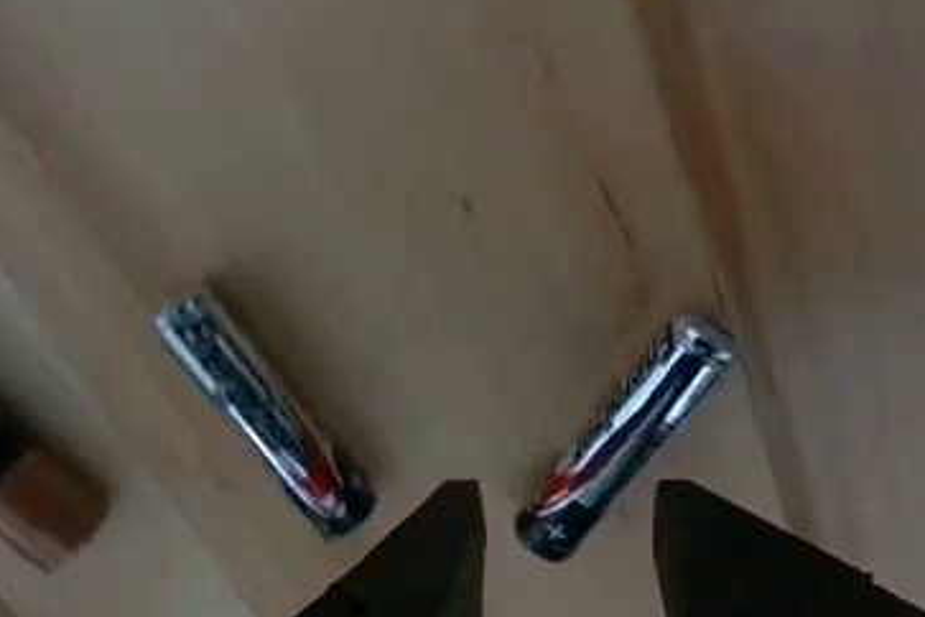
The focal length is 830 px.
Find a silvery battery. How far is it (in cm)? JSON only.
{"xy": [671, 381], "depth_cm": 11.2}
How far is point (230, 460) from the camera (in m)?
0.131
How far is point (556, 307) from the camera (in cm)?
11.4
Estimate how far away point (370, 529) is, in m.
0.136
